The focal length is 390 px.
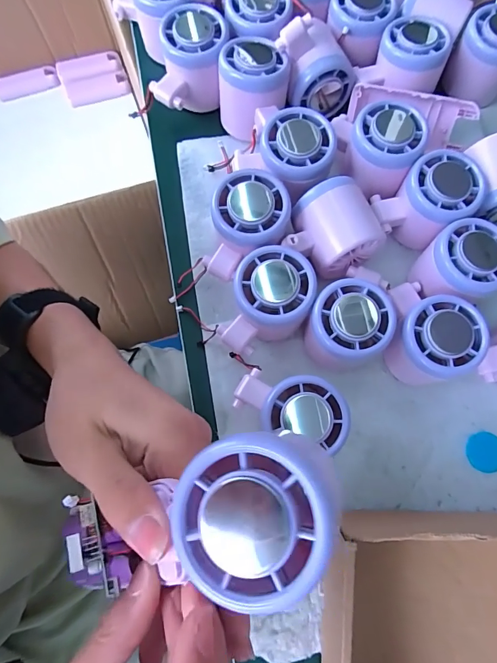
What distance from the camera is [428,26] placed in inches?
13.44

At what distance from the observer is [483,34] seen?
0.334 meters

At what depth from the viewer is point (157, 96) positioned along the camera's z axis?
35.0cm

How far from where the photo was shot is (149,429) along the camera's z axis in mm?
175

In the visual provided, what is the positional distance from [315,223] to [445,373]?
13.6 centimetres

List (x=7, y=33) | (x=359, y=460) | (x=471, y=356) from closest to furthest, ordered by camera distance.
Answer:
(x=471, y=356) → (x=359, y=460) → (x=7, y=33)

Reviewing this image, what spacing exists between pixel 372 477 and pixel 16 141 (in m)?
0.824

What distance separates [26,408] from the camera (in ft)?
0.875

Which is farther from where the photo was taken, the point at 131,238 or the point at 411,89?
the point at 131,238

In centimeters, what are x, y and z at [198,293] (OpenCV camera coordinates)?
(-4.0, -3.0, 32.2)

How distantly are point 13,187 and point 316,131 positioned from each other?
27.59 inches

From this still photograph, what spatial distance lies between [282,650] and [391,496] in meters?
0.125

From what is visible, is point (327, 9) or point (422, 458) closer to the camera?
point (422, 458)

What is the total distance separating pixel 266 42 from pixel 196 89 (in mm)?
67

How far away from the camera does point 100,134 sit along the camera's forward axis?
751 mm

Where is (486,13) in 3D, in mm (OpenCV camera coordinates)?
(199, -263, 336)

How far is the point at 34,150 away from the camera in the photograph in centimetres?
76.1

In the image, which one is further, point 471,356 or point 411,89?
point 411,89

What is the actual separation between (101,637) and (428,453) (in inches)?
9.25

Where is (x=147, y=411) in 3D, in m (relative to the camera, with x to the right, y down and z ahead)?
(-0.046, 0.037, 0.180)

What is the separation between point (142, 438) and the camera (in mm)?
174

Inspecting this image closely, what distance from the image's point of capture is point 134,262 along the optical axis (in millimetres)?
488

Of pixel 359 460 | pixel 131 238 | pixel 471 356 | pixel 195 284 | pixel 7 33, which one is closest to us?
pixel 471 356
